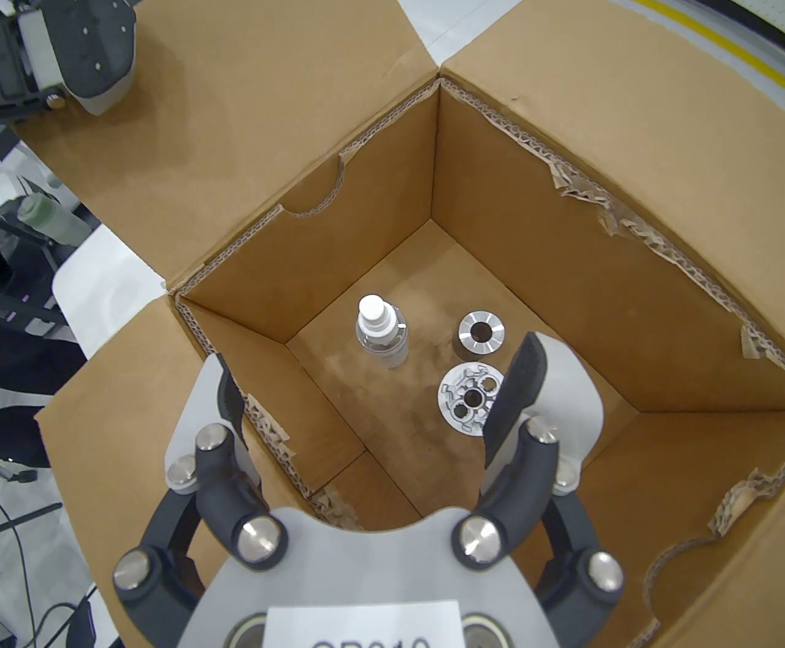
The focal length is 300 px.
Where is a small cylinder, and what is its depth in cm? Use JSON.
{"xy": [481, 331], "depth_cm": 25.6}
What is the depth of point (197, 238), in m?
0.177
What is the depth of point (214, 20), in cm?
14.3
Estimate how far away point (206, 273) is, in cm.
18.3
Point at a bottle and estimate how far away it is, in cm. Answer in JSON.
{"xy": [382, 331], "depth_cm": 18.9}
